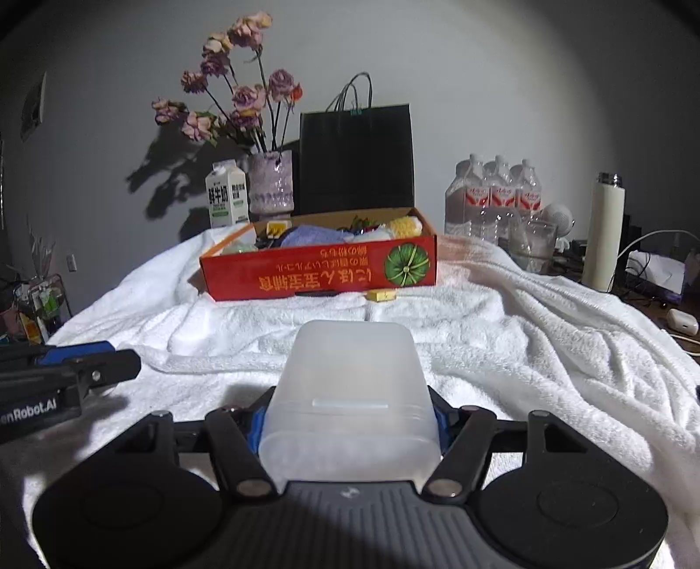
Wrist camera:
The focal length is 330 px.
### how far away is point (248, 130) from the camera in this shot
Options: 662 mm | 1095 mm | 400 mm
662 mm

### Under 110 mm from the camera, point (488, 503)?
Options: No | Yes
Yes

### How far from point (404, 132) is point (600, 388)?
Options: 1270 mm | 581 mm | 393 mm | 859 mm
581 mm

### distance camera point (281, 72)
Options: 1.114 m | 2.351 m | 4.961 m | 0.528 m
0.528 m

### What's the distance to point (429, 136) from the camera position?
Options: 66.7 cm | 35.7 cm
66.7 cm

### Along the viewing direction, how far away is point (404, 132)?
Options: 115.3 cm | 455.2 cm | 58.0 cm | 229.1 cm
58.0 cm

